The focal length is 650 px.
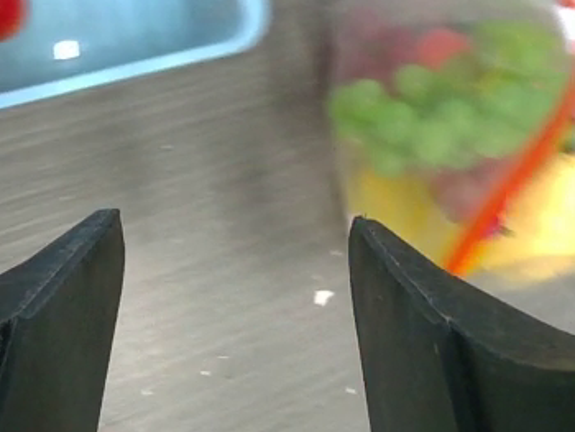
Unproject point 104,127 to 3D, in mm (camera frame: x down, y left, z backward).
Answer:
(-48, 99, -341)

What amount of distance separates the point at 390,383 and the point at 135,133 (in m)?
0.266

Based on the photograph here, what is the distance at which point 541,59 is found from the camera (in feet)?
0.977

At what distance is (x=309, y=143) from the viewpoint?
1.269 ft

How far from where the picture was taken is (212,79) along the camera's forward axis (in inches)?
14.19

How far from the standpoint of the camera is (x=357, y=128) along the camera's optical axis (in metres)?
0.298

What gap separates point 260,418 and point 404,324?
1.021 ft

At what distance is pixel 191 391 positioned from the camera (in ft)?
1.235

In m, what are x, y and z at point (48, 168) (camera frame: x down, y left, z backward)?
(-0.025, 0.127, -0.333)

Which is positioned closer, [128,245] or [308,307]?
[128,245]

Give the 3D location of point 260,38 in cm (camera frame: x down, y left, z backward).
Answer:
(-10.3, 1.6, -36.8)

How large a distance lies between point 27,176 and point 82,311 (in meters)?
0.244

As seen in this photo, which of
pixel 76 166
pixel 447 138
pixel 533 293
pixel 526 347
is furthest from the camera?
pixel 533 293

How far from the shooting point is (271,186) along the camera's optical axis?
0.381m

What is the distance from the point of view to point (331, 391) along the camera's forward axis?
41.0 centimetres

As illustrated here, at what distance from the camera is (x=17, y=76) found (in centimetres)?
31.8

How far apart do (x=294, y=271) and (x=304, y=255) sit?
1.1 cm

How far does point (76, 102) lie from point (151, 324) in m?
0.129

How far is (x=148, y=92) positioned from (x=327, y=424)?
22.9cm

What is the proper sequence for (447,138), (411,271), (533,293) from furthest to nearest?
(533,293) > (447,138) > (411,271)

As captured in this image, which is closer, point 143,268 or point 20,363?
point 20,363

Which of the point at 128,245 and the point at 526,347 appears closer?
the point at 526,347

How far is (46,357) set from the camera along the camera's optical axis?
3.62 inches
